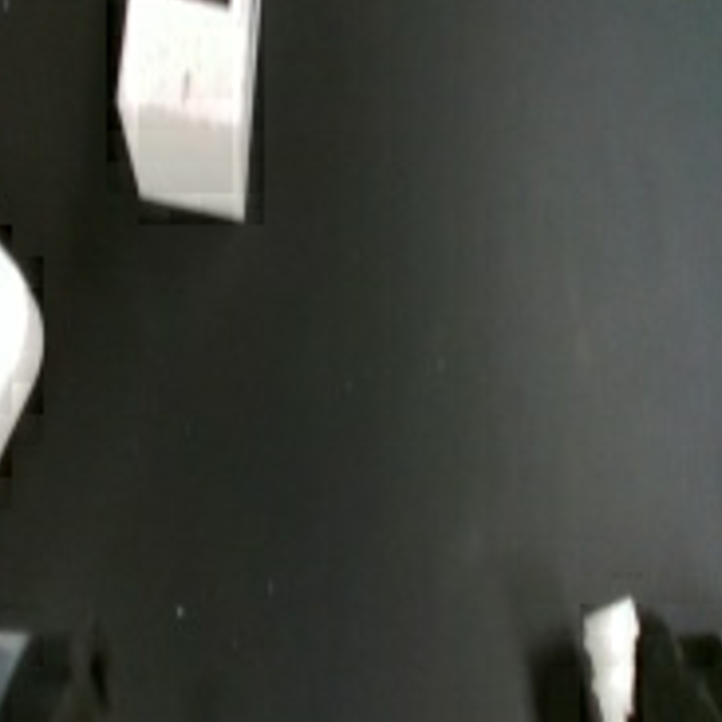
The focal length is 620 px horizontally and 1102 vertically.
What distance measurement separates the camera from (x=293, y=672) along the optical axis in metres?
0.162

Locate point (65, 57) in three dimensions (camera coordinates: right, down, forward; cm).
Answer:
(-8.8, -5.1, 18.2)

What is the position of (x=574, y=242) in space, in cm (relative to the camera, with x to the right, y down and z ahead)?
(6.6, -2.1, 19.7)

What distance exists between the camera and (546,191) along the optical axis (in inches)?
7.82

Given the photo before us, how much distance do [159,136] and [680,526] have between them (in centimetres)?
15.8

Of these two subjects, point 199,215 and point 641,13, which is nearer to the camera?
point 199,215

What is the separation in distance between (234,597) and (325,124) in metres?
0.084

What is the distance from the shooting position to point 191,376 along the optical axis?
0.562 feet

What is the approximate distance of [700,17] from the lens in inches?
8.65

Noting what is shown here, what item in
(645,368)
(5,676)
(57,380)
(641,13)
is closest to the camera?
(5,676)

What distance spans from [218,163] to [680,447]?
0.142 metres

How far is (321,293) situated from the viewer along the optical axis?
0.181 m

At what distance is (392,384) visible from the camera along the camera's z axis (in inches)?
7.08

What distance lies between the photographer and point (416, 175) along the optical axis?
0.193 m

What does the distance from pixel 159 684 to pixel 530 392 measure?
11.3 cm

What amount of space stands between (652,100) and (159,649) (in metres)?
0.181

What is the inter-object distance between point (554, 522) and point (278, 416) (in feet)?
0.263

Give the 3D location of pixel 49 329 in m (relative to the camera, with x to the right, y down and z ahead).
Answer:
(-0.085, -0.005, 0.167)

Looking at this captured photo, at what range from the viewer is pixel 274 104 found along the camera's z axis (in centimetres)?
18.9

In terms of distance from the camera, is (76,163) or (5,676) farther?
(76,163)

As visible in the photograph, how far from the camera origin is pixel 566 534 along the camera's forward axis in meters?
0.180

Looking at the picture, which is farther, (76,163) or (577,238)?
(577,238)

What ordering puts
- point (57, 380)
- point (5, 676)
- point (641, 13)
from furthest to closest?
point (641, 13) → point (57, 380) → point (5, 676)
